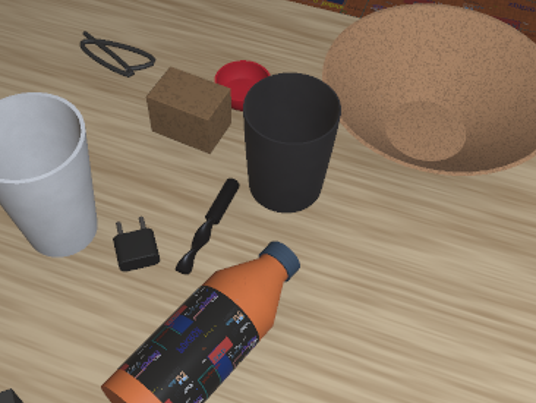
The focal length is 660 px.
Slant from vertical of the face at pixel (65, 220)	6°
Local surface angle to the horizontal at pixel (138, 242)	0°
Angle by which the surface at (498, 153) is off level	44°
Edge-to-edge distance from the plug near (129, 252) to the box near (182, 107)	90 mm
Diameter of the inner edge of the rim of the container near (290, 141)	71 mm
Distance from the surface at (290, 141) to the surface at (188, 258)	143 mm
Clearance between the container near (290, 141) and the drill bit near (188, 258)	8 mm
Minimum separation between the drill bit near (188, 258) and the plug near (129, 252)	15 mm
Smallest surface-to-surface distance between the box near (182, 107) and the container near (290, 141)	39 mm
